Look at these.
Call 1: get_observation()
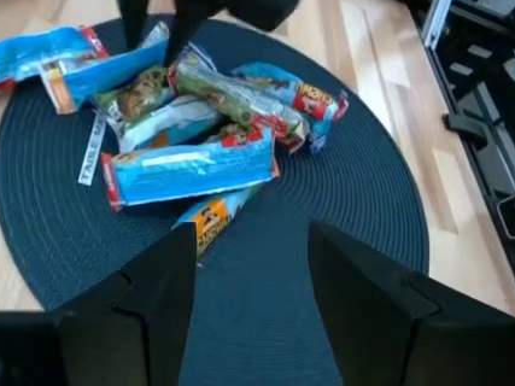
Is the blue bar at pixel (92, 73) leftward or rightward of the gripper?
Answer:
left
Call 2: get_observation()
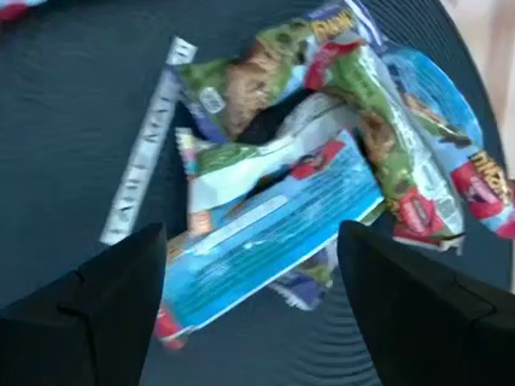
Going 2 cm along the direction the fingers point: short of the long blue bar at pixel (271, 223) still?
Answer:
yes
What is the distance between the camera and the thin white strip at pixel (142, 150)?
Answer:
about 16.6 cm
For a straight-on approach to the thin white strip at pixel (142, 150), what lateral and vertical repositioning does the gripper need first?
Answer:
4.3 cm left; 0.8 cm up
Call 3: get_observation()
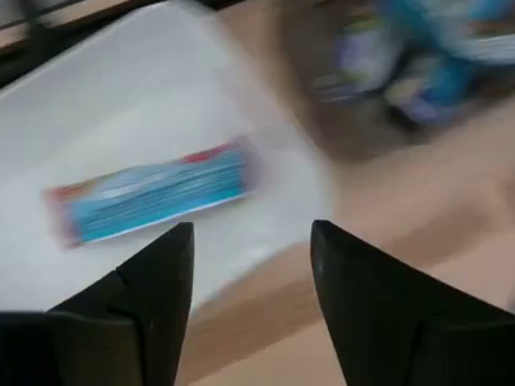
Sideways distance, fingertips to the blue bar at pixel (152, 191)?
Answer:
5.2 cm left
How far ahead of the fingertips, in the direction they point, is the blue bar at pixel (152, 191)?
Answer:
about 12.4 cm
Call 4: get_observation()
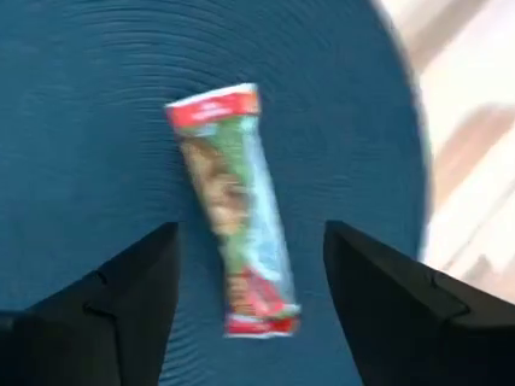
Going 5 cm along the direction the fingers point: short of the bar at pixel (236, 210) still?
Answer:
yes
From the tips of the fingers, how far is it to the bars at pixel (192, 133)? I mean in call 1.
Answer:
about 21.2 cm
